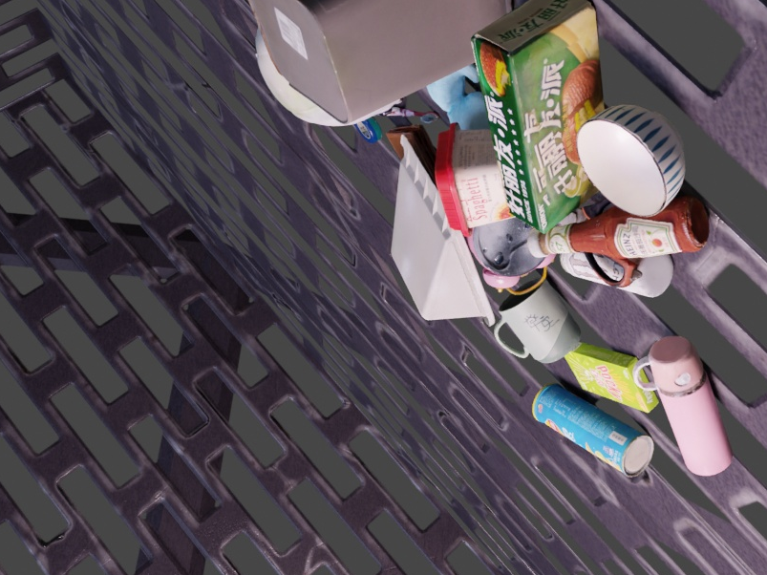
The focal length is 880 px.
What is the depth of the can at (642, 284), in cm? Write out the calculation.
Edge pixels: (561, 267), (673, 272)
Real size across the view ≈ 13.5 cm
Size in the image = √((673 - 561)² + (272 - 267)²) = 112 px
Depth = focal length · real size / size in the image = 880 · 13.5 / 112 = 106.1 cm
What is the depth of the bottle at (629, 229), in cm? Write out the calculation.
Edge pixels: (528, 242), (708, 222)
Real size across the view ≈ 19.7 cm
Size in the image = √((708 - 528)² + (242 - 222)²) = 181 px
Depth = focal length · real size / size in the image = 880 · 19.7 / 181 = 95.8 cm
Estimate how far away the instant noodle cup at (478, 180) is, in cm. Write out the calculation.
Edge pixels: (452, 124), (480, 226)
Real size across the view ≈ 12.8 cm
Size in the image = √((480 - 452)² + (226 - 124)²) = 106 px
Depth = focal length · real size / size in the image = 880 · 12.8 / 106 = 106.3 cm
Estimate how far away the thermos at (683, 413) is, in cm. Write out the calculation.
Edge pixels: (652, 345), (727, 468)
Real size across the view ≈ 18.4 cm
Size in the image = √((727 - 652)² + (468 - 345)²) = 144 px
Depth = focal length · real size / size in the image = 880 · 18.4 / 144 = 112.4 cm
